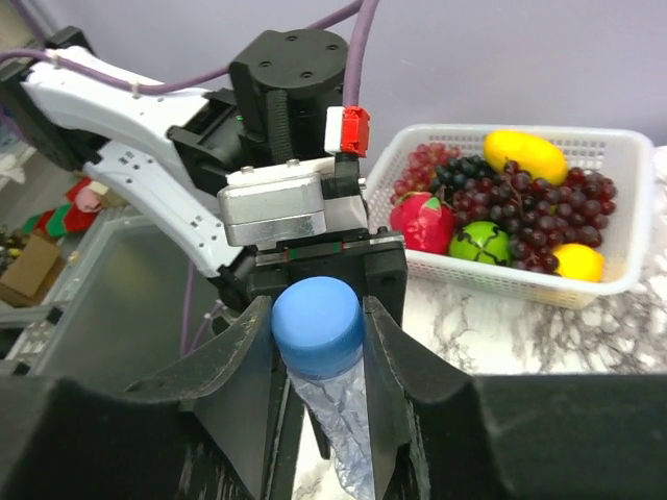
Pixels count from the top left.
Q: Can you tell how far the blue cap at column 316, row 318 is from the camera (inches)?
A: Around 5.2 in
